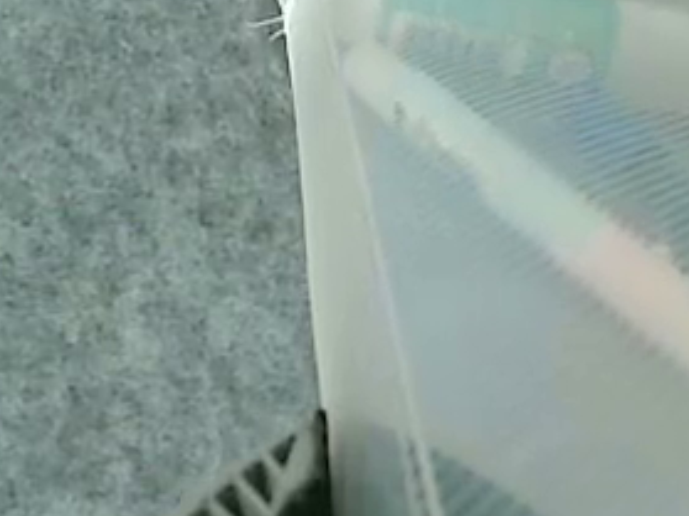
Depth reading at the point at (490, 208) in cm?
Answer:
About 22.6cm.
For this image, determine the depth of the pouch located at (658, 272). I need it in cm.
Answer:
About 22.5cm.
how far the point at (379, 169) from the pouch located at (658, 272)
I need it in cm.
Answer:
About 6.1cm.
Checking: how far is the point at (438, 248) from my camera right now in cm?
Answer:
About 21.2cm.
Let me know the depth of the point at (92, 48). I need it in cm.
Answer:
About 26.7cm.
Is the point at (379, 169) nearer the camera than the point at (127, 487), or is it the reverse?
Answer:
The point at (379, 169).
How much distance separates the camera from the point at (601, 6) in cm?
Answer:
About 25.5cm.
